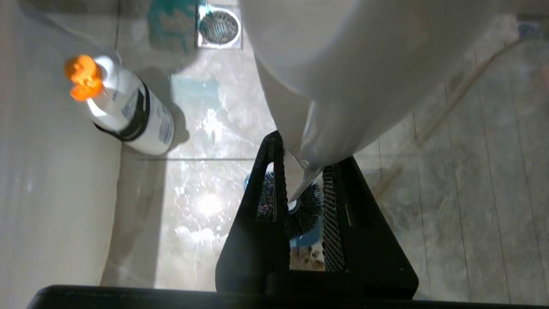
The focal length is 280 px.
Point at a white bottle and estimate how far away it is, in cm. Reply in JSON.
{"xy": [128, 114], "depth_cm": 35.0}
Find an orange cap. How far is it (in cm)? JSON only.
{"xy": [82, 72], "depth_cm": 28.3}
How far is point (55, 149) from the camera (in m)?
0.352
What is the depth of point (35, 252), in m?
0.329
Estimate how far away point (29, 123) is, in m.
0.306
